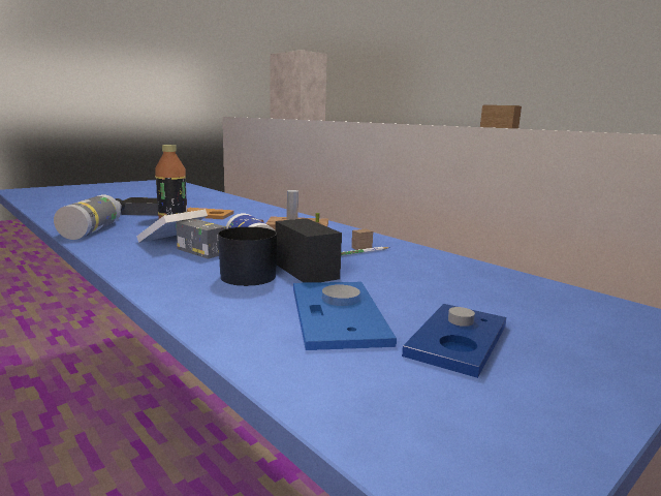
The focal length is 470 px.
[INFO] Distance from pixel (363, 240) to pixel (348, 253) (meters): 0.052
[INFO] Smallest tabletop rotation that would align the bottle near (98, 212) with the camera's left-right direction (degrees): 88
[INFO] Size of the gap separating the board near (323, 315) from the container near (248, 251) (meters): 0.047
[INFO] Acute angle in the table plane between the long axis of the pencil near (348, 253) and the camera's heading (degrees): 59
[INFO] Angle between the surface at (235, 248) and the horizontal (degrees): 89
